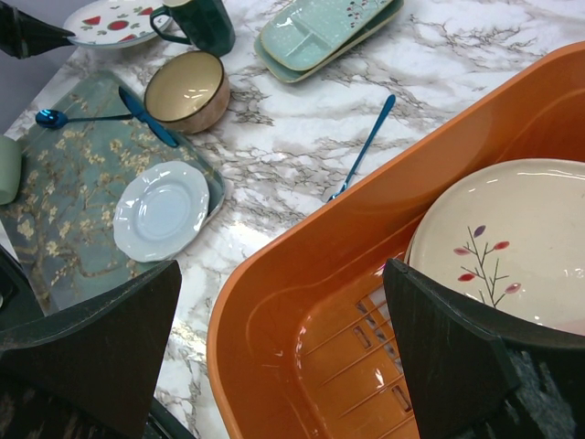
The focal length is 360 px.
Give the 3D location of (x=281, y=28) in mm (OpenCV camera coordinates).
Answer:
(-22, -301, 558)

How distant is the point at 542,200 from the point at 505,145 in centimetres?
5.8

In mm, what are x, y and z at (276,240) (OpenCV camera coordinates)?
(-13, 13, 257)

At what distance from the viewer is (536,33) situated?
455 mm

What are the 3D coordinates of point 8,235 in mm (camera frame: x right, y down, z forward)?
(-475, 23, 588)

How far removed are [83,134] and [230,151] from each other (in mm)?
305

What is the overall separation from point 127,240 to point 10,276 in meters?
0.234

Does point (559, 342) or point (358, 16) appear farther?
point (358, 16)

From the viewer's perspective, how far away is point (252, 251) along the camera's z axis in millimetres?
451

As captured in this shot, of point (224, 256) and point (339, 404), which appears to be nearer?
point (339, 404)

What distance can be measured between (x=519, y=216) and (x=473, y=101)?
0.206m

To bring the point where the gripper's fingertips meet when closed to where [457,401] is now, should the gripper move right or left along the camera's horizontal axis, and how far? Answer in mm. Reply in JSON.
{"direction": "right", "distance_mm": 44}

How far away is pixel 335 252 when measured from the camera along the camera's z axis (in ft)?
1.019

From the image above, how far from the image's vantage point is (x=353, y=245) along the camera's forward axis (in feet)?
1.043

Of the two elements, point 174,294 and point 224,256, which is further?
point 224,256

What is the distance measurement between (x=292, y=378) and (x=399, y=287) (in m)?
0.257

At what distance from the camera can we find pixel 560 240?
0.285 m

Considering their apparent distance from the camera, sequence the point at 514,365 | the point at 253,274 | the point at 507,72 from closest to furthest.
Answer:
the point at 514,365 < the point at 253,274 < the point at 507,72

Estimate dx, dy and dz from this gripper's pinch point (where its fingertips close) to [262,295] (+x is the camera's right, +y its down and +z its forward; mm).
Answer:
(-20, 40, 138)

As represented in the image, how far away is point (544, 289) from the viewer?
277 millimetres

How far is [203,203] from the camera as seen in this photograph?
0.470 metres

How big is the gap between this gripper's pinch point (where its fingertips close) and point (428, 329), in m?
0.067

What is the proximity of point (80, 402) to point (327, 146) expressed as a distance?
17.02 inches

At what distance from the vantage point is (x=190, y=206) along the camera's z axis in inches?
19.16

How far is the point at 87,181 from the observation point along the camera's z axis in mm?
579

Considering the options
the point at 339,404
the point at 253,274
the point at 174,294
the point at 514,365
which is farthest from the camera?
the point at 339,404

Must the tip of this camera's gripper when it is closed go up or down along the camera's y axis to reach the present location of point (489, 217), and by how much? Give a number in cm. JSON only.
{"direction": "up", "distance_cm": 2.3}
